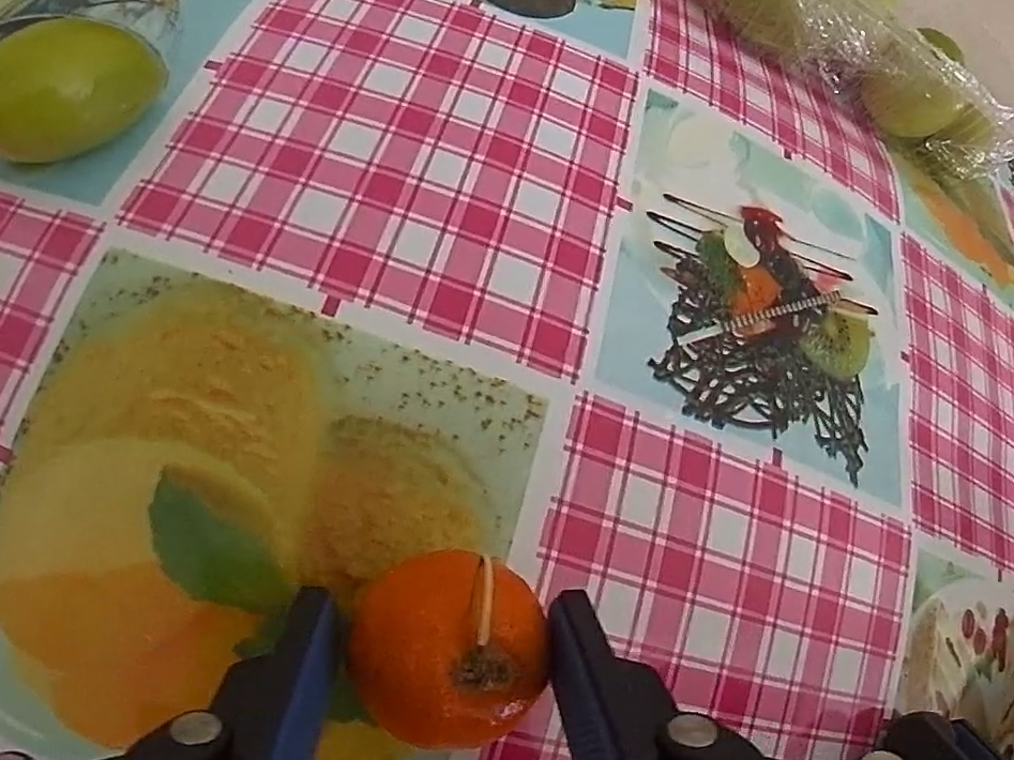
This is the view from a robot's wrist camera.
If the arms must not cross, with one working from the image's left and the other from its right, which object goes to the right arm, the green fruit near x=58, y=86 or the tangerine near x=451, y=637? The tangerine
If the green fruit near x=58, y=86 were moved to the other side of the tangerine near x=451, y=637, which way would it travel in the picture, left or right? Right
